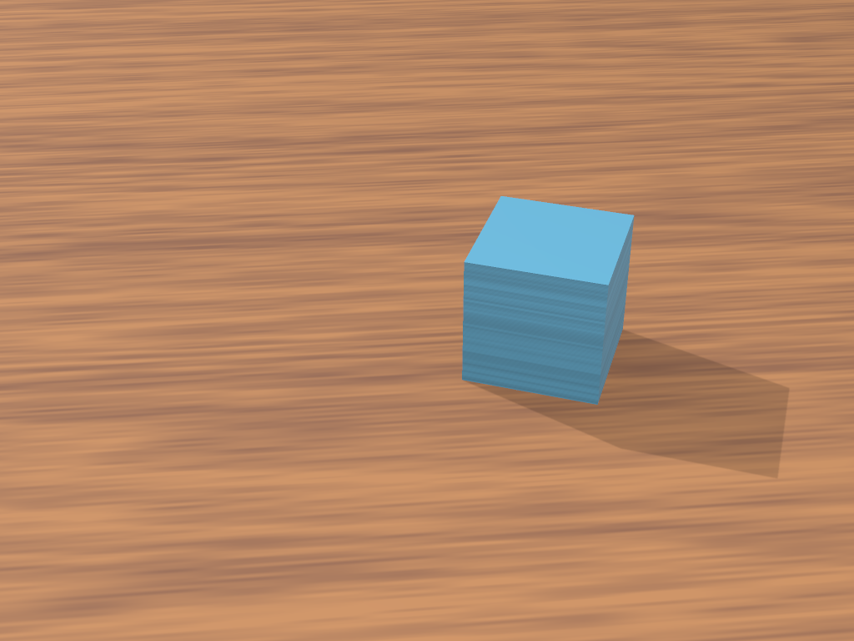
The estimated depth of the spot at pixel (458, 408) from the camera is 33.1 cm.
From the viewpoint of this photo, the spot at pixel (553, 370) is 33.1 cm away.
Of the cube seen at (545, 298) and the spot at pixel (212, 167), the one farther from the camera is the spot at pixel (212, 167).
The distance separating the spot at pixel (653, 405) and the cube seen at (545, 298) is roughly 4.2 cm.
